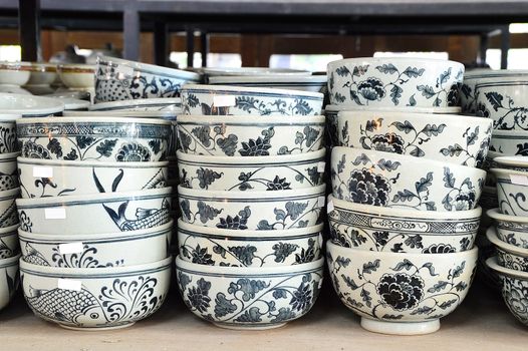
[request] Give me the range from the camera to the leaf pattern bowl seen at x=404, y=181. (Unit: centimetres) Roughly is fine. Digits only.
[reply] 113
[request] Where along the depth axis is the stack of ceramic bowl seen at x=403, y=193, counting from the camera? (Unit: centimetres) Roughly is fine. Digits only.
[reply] 113
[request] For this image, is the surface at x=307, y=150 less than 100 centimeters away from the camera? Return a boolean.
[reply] false
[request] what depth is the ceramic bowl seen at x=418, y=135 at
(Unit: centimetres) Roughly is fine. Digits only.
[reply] 114
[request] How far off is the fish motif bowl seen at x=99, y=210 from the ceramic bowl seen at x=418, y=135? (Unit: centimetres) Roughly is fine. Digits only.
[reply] 38
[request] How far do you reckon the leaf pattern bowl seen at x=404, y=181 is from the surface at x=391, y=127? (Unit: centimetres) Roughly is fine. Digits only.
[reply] 6
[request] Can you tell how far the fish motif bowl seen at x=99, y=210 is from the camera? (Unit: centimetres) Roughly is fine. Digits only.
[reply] 116
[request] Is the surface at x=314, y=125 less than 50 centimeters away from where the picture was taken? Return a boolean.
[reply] false
